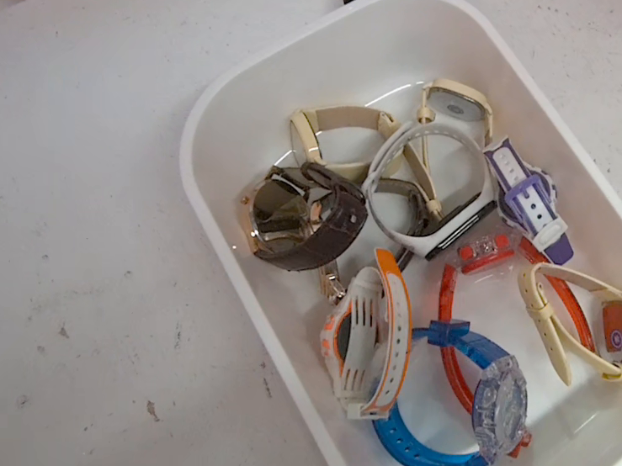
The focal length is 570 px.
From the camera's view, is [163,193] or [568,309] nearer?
[568,309]

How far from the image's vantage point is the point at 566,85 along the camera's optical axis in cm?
32.2

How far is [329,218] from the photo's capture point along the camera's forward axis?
0.266 meters

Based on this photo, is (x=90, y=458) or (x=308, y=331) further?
(x=90, y=458)

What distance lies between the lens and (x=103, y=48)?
1.329ft

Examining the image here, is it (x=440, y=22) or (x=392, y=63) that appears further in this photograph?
(x=392, y=63)

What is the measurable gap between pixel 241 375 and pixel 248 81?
0.459 ft

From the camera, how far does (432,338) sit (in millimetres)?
258

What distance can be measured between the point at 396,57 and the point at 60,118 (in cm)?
19.8

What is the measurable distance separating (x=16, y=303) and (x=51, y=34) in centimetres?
15.6

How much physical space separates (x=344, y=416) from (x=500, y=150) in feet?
0.464

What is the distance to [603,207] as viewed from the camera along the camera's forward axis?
0.238 metres

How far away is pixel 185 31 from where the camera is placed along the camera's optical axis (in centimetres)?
39.6

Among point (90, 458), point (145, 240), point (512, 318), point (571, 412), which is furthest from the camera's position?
point (145, 240)

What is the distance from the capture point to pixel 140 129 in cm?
38.1

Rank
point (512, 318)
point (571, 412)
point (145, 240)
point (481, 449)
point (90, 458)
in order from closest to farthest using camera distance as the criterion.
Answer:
point (481, 449), point (571, 412), point (512, 318), point (90, 458), point (145, 240)

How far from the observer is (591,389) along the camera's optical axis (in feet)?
0.868

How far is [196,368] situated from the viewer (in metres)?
0.328

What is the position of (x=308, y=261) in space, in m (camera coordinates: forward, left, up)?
(0.285, -0.002, -0.013)

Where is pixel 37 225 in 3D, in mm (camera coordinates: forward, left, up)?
(377, 137, 3)

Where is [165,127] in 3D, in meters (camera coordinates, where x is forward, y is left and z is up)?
(0.378, 0.076, 0.058)

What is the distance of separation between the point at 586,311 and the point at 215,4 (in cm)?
29.0

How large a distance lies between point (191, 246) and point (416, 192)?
0.127 metres
